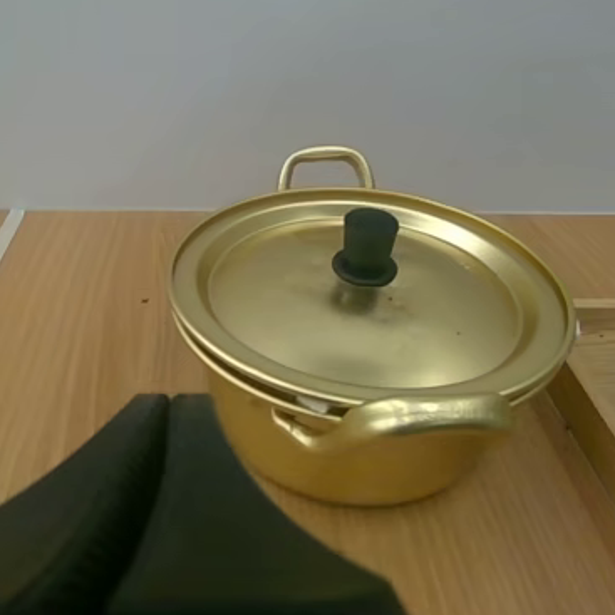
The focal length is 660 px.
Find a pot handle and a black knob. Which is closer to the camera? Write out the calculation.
Pot handle: pixel (483, 414), depth ≈ 19.0 cm
Black knob: pixel (362, 263), depth ≈ 27.3 cm
Depths: 19.0 < 27.3
Closer: pot handle
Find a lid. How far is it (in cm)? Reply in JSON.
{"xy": [337, 294], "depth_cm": 27.0}
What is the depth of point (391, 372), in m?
0.232
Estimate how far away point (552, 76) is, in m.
0.443
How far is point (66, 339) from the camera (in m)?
0.360
